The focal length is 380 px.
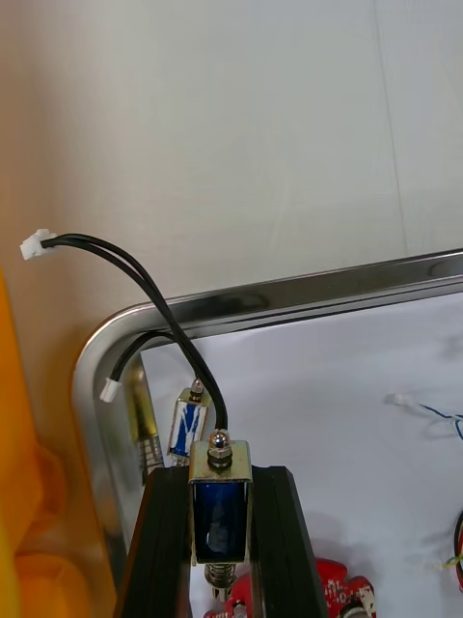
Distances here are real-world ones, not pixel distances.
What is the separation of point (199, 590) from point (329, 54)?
0.281 metres

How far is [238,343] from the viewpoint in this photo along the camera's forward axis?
189 mm

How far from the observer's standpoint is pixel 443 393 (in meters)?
0.198

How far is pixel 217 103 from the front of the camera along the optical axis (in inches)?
7.09

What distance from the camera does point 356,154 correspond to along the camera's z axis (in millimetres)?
187

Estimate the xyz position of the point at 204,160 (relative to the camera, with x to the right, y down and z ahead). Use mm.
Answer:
(-9, -67, 182)

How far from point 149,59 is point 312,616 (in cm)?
20.7

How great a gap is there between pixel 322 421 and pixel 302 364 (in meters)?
0.032

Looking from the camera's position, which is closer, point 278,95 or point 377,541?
point 278,95

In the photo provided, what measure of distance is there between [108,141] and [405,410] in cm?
20.1

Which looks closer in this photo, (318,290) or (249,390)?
(318,290)

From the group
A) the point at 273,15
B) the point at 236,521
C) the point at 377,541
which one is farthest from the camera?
the point at 377,541

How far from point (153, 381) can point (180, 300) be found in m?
0.054

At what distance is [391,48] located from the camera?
7.28 inches

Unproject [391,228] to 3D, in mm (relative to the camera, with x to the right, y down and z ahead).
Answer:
(86, -36, 192)

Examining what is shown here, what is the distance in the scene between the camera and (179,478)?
0.314ft

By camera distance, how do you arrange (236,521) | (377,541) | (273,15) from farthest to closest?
(377,541), (273,15), (236,521)

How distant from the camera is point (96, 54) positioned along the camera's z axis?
17.5 cm

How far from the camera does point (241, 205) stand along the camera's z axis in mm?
185

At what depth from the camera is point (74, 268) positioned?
7.19 inches

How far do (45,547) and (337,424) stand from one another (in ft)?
0.537

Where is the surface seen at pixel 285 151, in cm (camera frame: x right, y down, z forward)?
(3.1, -7.2, 18.4)
